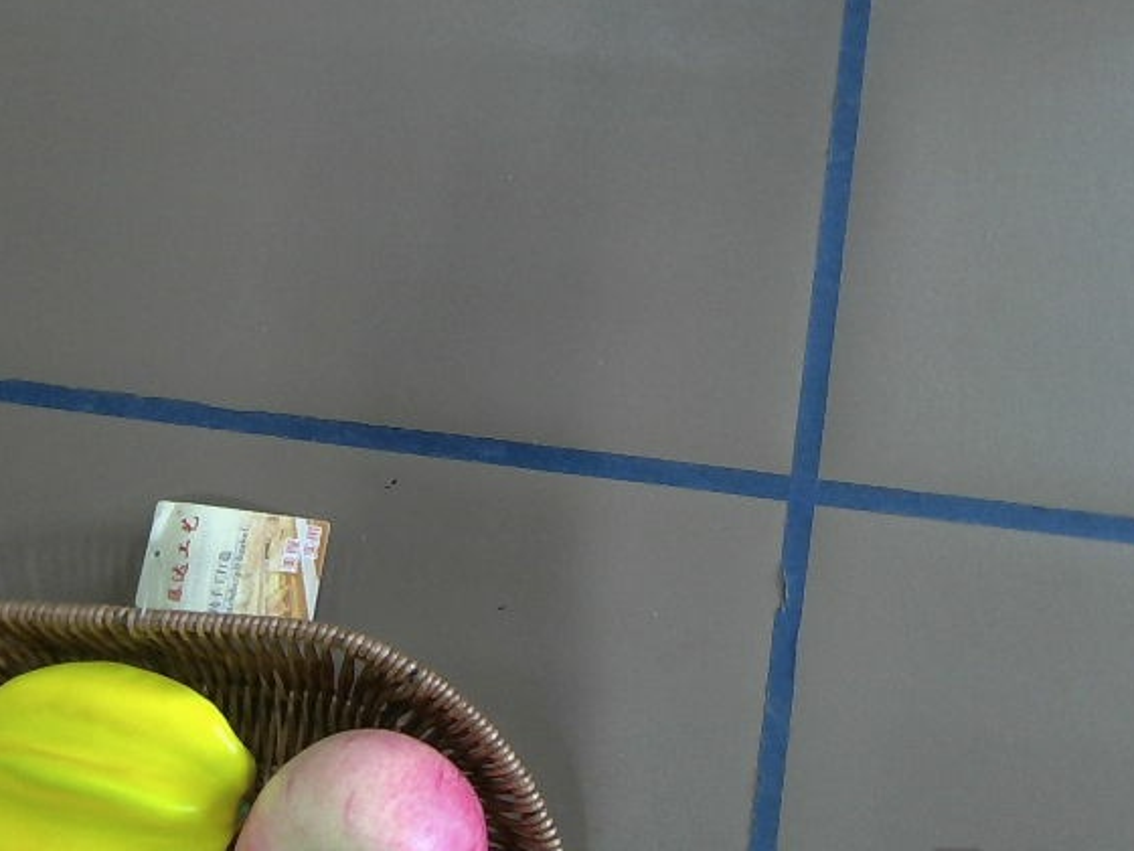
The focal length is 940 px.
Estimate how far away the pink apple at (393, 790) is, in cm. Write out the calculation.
True span ≈ 6.8 cm
Opposite edges: (262, 790), (472, 790)
Span in pixels = 472 − 262 = 210 px
Depth = focal length × true span / span in pixels = 940 × 6.8 / 210 = 30.4 cm
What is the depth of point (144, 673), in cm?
33.8
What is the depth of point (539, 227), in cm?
37.5
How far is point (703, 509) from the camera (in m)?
0.364
